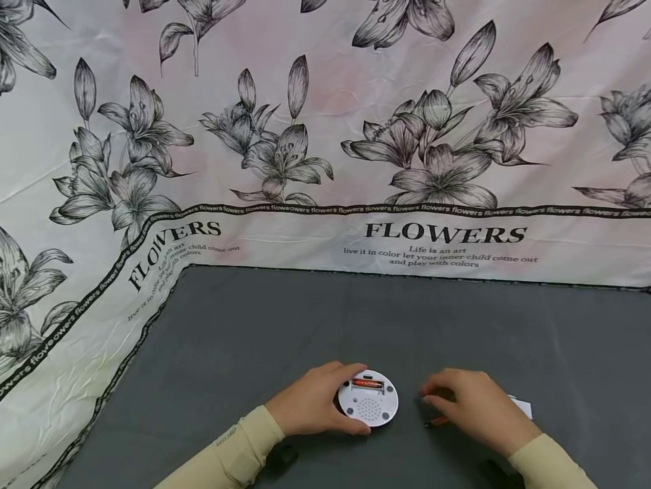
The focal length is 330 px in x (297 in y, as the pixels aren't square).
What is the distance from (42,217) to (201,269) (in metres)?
0.465

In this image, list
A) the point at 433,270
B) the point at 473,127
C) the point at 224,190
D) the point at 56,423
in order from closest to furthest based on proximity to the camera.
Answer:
1. the point at 56,423
2. the point at 473,127
3. the point at 224,190
4. the point at 433,270

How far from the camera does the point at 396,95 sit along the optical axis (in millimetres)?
530

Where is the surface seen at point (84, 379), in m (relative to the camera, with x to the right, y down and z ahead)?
(-0.371, 0.231, 0.468)

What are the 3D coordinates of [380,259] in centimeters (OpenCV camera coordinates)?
(12.1, 3.6, 76.0)

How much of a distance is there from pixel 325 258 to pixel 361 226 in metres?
0.130

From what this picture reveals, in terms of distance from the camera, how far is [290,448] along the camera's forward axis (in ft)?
1.546

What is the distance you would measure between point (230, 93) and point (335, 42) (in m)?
0.187

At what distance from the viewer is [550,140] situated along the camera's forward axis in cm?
56.7

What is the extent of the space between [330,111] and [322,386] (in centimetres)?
47.8

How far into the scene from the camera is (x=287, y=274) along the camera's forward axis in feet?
2.640

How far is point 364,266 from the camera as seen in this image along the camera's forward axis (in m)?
0.780

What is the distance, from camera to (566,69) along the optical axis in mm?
512

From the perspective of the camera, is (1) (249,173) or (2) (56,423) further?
(1) (249,173)

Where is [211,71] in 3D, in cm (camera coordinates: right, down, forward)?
(-18.0, -30.2, 50.3)

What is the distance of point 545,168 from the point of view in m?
0.596

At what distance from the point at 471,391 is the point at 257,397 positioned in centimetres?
34.1

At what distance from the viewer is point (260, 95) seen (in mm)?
536

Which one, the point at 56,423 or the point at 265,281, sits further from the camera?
the point at 265,281

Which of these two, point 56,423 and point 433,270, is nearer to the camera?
point 56,423

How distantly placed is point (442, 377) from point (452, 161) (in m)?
0.391

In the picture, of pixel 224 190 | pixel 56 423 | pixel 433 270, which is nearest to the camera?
pixel 56 423

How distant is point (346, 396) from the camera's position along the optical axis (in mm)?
522
